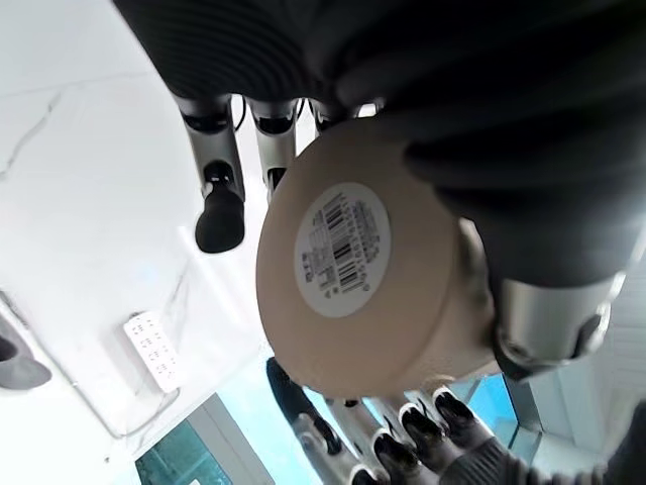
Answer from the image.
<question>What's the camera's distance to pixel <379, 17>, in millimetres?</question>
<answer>46</answer>
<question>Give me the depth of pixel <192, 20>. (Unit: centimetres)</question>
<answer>6.1</answer>
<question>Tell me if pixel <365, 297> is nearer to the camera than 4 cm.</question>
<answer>no</answer>
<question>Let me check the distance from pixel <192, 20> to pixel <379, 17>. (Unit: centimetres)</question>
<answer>3.9</answer>
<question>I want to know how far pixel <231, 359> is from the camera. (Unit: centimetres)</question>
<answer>91.2</answer>
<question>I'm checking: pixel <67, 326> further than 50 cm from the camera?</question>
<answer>yes</answer>
